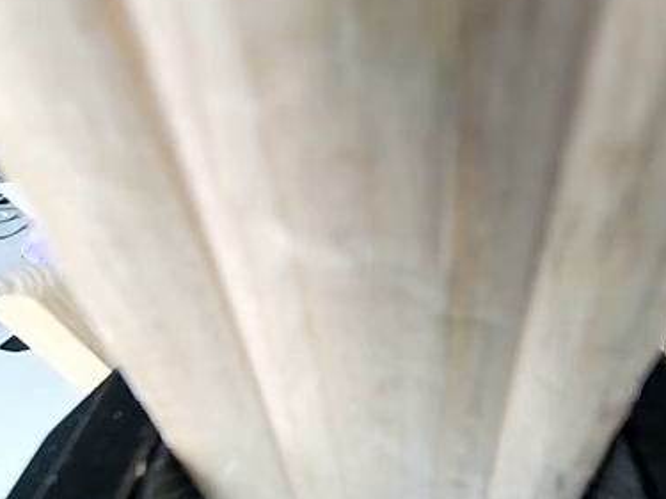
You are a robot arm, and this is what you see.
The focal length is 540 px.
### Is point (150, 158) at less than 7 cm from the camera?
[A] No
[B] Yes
[B] Yes

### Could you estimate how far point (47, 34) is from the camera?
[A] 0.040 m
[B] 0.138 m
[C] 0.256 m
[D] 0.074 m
[A] 0.040 m

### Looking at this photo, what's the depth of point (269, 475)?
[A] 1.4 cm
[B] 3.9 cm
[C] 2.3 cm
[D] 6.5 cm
[D] 6.5 cm

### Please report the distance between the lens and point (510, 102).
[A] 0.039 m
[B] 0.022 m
[A] 0.039 m

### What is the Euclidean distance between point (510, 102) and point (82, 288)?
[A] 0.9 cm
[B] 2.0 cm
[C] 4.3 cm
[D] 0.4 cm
[C] 4.3 cm

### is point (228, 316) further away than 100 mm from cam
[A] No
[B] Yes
[A] No

